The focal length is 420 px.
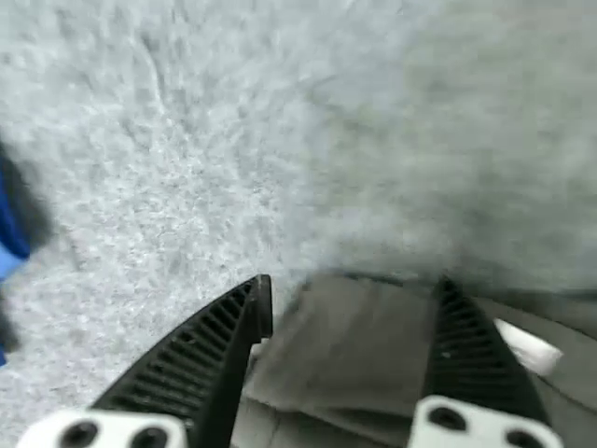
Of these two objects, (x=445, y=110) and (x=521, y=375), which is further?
(x=445, y=110)

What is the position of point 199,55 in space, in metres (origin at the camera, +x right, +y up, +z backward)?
(-0.026, 0.049, -0.127)

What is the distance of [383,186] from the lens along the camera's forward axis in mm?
142

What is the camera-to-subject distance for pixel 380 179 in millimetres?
141

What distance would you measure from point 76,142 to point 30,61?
0.087 feet

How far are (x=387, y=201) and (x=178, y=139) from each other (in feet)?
0.24

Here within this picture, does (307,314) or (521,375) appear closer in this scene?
(521,375)

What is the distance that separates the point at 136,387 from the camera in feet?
0.28

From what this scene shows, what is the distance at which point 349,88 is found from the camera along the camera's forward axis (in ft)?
0.42

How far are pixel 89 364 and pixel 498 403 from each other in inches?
5.88

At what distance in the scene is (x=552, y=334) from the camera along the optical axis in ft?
0.47

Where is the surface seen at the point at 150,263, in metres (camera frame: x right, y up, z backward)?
(-0.049, -0.016, -0.152)

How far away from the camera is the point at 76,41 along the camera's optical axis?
0.13 meters

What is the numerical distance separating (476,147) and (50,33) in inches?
5.32

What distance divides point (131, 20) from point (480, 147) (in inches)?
4.48

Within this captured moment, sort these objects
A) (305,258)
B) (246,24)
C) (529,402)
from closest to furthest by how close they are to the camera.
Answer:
(529,402) < (246,24) < (305,258)

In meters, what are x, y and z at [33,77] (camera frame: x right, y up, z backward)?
(-0.078, 0.043, -0.131)

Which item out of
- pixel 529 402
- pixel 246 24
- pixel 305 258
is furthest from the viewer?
pixel 305 258

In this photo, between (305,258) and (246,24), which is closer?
(246,24)

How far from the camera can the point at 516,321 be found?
0.472ft

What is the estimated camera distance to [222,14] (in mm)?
123

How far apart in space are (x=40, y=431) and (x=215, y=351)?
3.6cm

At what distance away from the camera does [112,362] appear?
0.17 meters
